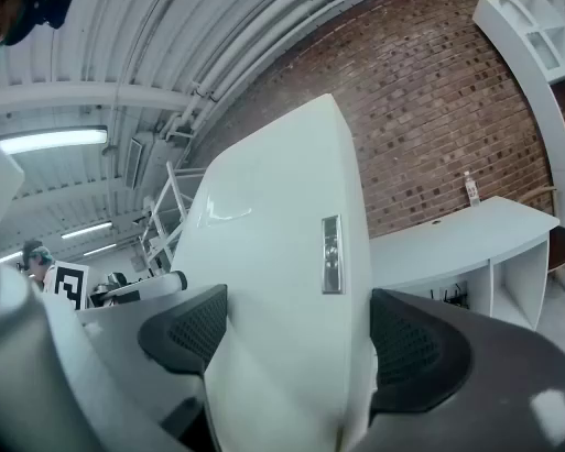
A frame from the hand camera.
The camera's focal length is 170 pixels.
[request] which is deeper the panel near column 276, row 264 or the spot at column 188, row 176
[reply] Probably the spot at column 188, row 176.
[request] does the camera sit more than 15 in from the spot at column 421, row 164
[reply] Yep.
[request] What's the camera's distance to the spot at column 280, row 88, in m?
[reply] 1.229 m or so.
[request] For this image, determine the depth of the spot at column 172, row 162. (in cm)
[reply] 229.0 cm, roughly.
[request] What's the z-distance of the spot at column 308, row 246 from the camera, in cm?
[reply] I'd say 8.8 cm.
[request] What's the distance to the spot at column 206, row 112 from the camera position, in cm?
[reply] About 151.1 cm from the camera.
